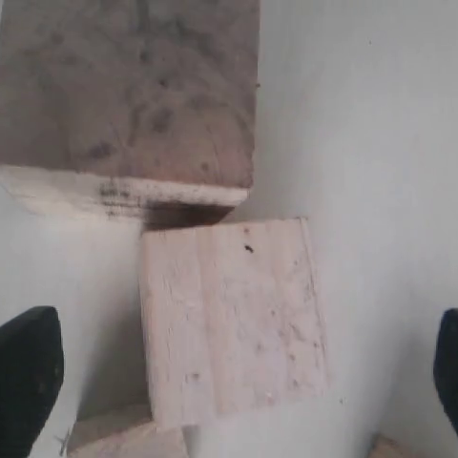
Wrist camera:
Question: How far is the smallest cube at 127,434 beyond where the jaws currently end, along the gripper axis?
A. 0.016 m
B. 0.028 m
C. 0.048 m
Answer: B

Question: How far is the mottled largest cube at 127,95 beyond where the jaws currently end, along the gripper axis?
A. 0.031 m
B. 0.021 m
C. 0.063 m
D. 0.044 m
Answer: D

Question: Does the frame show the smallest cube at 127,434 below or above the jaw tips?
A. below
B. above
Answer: A

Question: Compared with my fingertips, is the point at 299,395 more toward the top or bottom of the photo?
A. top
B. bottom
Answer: B

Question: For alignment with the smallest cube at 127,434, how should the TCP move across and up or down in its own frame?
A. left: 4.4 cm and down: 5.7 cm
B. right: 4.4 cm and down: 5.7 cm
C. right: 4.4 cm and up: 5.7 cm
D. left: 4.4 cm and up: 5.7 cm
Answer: A

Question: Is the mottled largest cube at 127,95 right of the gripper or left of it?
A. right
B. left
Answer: B

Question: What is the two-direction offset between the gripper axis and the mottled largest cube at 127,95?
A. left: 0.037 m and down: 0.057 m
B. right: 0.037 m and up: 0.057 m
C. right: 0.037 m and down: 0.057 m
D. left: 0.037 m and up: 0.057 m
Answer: D

